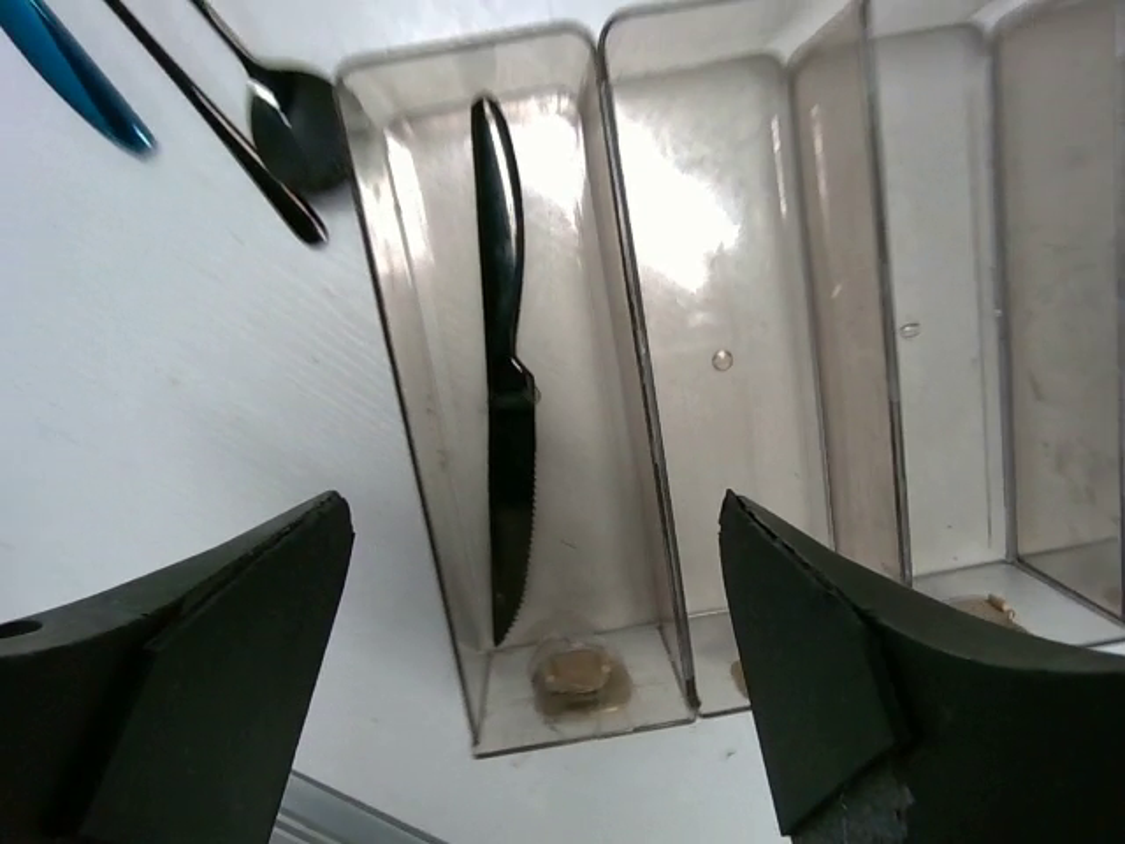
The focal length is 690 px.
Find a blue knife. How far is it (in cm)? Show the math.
Position in the image: (44, 43)
Edges: (57, 92), (92, 62)
Size in pixels = √((92 − 57)² + (92 − 62)²) = 46 px
Actual size ≈ 1.7 cm
Depth = focal length × actual size ÷ size in pixels = 690 × 1.7 ÷ 46 = 25.5 cm
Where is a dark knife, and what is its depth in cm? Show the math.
Position in the image: (514, 394)
Edges: (497, 102), (519, 609)
Size in pixels = √((519 − 497)² + (609 − 102)²) = 507 px
Actual size ≈ 20.2 cm
Depth = focal length × actual size ÷ size in pixels = 690 × 20.2 ÷ 507 = 27.5 cm
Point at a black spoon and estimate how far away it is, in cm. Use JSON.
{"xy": [294, 122], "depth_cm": 23.8}
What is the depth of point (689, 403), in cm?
28.1
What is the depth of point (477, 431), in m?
0.280
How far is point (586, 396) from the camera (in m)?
0.279
